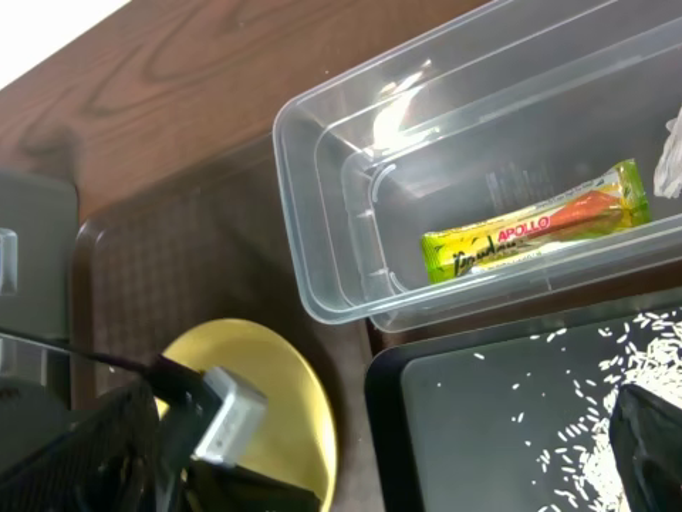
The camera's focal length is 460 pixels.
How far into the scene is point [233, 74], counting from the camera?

roughly 43.7 centimeters

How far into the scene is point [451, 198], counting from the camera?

roughly 31.7 centimeters

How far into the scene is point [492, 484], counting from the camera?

roughly 27.7 centimeters

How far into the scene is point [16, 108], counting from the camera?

roughly 59.5 centimeters

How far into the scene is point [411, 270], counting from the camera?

roughly 32.3 centimeters

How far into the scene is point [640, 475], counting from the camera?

roughly 8.3 centimeters

